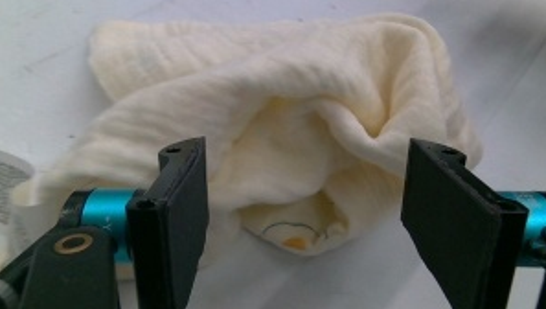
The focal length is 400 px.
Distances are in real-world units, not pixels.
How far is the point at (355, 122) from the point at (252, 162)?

~3.6 cm

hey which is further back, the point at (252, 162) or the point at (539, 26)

the point at (539, 26)

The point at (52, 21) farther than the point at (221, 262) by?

~5.4 cm

